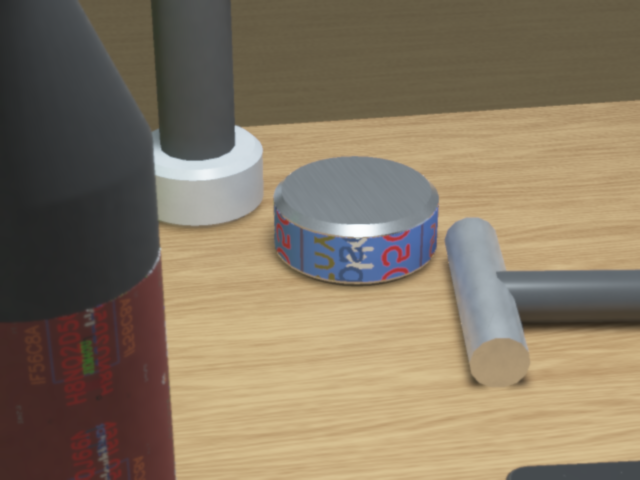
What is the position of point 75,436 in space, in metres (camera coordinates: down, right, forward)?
(0.057, -0.071, 0.395)

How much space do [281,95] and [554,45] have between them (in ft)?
2.254

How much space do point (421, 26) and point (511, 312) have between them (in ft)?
8.783

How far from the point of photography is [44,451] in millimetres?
394

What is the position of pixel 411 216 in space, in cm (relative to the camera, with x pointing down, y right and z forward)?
(-1.2, 4.5, 66.7)

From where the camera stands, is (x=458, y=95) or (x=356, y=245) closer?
(x=356, y=245)

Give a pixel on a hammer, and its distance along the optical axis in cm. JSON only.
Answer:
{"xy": [523, 300], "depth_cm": 63.0}

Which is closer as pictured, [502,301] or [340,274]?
[502,301]

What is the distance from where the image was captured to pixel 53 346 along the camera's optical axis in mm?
378

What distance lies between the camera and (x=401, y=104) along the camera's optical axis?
282.6 centimetres

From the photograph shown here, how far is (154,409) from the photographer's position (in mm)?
415

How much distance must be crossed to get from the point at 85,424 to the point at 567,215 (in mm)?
408

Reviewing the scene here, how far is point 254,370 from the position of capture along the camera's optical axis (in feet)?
2.009

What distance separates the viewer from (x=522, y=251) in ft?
2.317

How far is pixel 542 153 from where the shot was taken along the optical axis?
80.8cm

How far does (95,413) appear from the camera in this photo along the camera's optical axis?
39.4cm

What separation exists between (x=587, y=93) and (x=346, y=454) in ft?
7.926

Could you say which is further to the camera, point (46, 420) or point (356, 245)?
point (356, 245)
